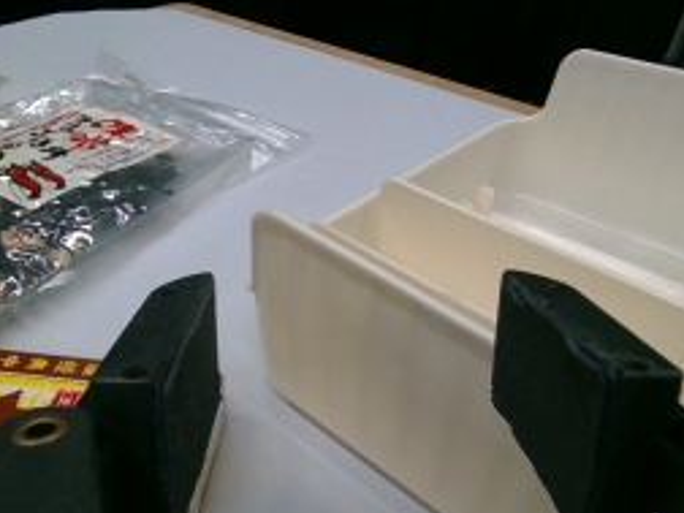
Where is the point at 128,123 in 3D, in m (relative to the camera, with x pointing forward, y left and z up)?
(0.392, 0.144, 0.090)

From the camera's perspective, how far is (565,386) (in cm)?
7.8

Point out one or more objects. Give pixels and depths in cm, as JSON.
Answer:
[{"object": "cream divided bin", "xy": [392, 367], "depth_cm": 16.6}]

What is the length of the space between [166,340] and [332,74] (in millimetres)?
493

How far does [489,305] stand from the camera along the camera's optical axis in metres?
0.240

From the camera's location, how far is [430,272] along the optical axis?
0.835 feet

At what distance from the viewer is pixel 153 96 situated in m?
0.436

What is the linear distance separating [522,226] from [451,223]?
0.127 metres

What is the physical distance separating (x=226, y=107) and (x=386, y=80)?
0.164 m

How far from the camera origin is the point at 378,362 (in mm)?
169

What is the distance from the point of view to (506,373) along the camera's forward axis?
0.316ft

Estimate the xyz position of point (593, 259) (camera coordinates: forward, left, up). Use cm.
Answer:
(32.6, -13.5, -0.2)

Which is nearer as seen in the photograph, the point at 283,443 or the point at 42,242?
the point at 283,443

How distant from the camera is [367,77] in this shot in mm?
538

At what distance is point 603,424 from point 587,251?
283 mm

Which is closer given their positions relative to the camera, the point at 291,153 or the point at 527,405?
the point at 527,405

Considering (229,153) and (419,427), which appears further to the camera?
(229,153)

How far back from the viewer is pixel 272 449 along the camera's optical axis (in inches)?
8.44
